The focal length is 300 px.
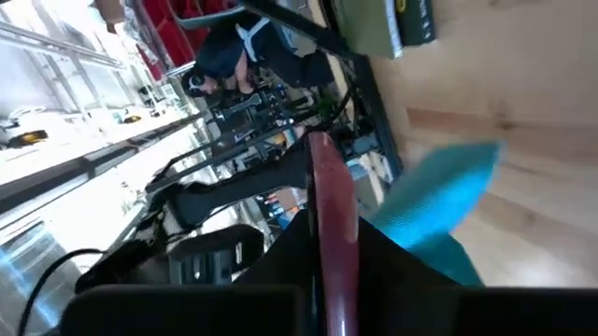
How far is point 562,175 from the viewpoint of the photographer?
233mm

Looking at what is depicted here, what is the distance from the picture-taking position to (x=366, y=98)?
1.548 ft

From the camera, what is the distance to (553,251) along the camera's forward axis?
10.78 inches

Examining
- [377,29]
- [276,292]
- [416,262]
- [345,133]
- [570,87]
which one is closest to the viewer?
[276,292]

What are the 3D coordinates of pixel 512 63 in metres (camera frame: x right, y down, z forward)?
(0.164, -0.083, 0.232)

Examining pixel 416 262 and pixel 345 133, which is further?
pixel 345 133

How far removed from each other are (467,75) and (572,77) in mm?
94

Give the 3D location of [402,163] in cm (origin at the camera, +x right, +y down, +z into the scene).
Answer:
(16.9, -1.1, 50.4)

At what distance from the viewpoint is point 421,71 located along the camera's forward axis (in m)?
0.348

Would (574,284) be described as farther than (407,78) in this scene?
No

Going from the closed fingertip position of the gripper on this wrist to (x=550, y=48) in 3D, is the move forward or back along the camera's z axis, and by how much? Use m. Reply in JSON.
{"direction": "forward", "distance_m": 0.090}

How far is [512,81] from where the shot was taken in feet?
0.785

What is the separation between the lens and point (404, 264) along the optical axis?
66 mm

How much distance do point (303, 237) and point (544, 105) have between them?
0.238 meters

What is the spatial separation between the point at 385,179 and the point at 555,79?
343 millimetres

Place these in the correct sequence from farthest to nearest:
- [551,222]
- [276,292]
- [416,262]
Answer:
1. [551,222]
2. [416,262]
3. [276,292]

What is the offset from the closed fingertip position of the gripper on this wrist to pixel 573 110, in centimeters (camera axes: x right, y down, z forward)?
(17.5, -6.0, 9.4)

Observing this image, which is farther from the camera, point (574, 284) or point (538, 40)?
point (574, 284)

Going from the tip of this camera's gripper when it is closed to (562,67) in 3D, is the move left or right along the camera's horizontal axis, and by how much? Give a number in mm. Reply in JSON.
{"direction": "right", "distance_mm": 163}

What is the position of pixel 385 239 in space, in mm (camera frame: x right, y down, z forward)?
(22, 18, 80)

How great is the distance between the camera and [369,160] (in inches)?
22.78

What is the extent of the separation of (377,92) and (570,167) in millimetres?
285

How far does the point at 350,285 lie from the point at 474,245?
405mm

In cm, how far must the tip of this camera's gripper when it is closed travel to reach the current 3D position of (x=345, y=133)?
39.1

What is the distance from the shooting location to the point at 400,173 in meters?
0.508

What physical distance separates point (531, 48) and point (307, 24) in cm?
29.8

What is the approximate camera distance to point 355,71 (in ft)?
1.490
